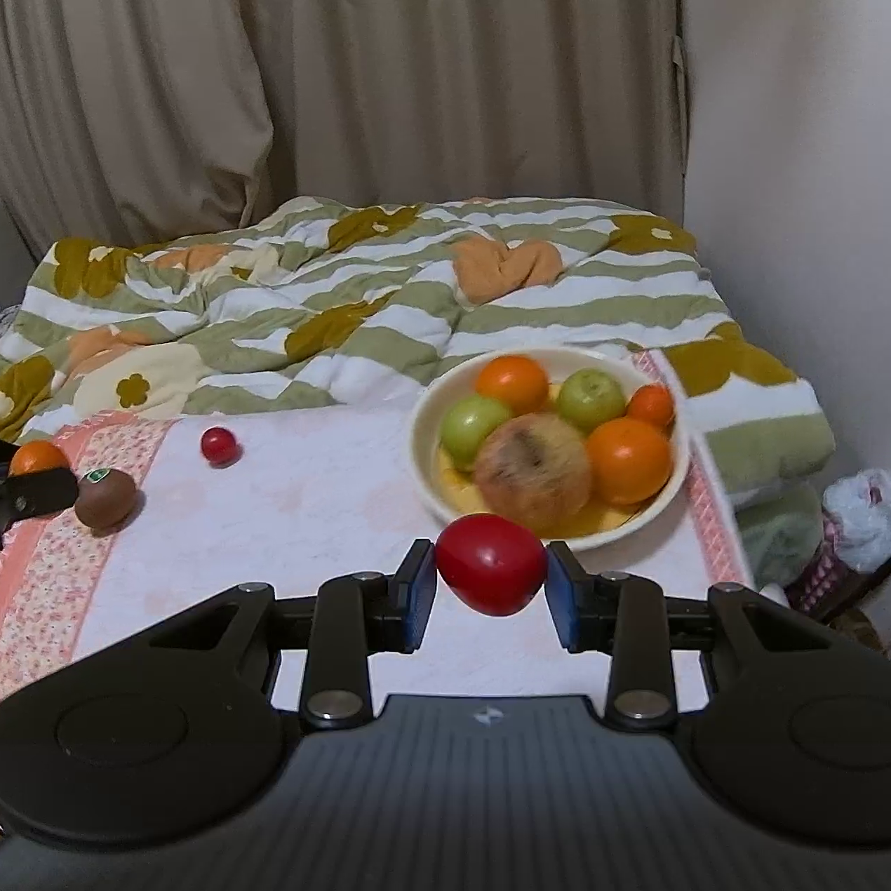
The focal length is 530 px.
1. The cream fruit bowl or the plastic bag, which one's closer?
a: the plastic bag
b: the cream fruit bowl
b
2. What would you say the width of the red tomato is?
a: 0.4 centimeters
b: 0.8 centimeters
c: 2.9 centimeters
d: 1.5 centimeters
c
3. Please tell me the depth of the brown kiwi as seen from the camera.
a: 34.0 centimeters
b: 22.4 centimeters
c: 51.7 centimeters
a
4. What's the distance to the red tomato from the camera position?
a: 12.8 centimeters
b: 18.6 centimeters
a
